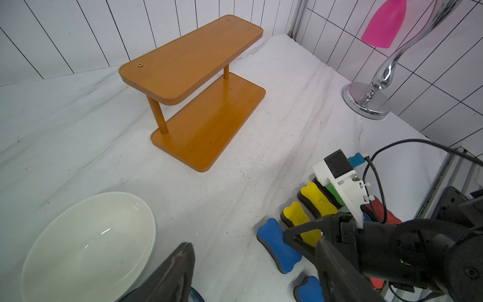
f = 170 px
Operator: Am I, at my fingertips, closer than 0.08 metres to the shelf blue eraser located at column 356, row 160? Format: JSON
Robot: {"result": false}
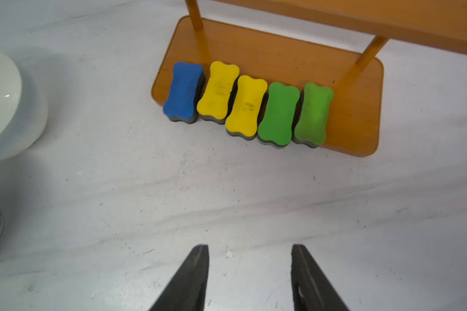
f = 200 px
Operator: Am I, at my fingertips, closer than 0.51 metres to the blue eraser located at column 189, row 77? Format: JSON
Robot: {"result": true}
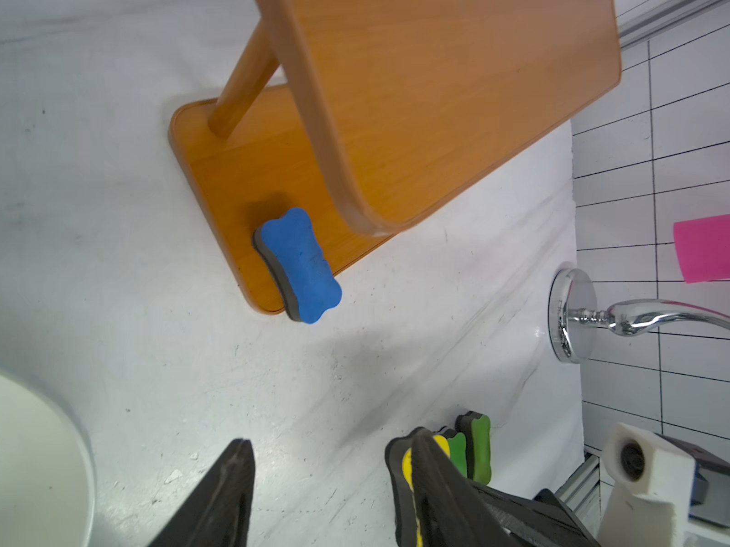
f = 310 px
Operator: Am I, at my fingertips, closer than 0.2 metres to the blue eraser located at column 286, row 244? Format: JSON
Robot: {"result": true}
